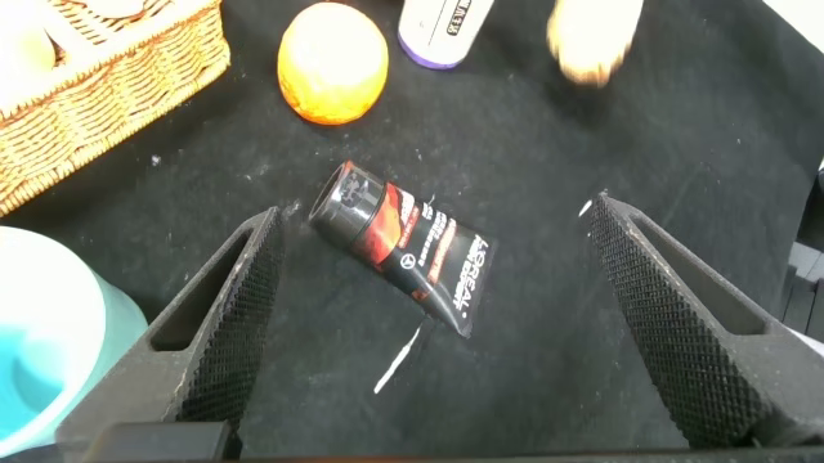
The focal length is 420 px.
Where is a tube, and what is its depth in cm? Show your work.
Pixel: (430, 255)
Endpoints: (387, 278), (428, 204)
Span in the image = sqrt((428 - 387)^2 + (278 - 204)^2) = 85 px
Physical span ≈ 5.4 cm
Distance from the camera = focal length * physical span / span in the image = 420 * 5.4 / 85 = 26.7 cm
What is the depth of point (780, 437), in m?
0.063
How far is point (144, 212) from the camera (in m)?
0.248
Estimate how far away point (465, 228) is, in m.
0.289
